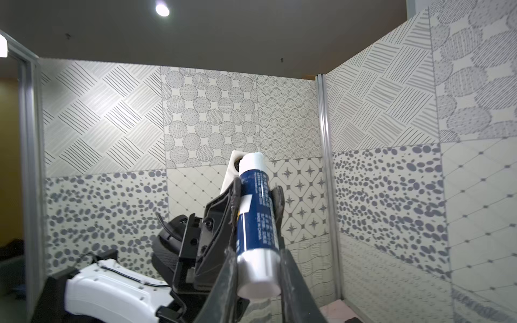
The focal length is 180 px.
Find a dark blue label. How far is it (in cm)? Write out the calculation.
Pixel: (255, 222)
Endpoints: (239, 213), (272, 209)
Span in pixels = sqrt((272 - 239)^2 + (213 - 209)^2) = 33 px
True span ≈ 2.1 cm
Depth = focal length * true span / span in pixels = 180 * 2.1 / 33 = 11.5 cm
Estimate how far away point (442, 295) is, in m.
0.482
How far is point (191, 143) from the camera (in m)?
0.652
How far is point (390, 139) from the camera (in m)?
0.583
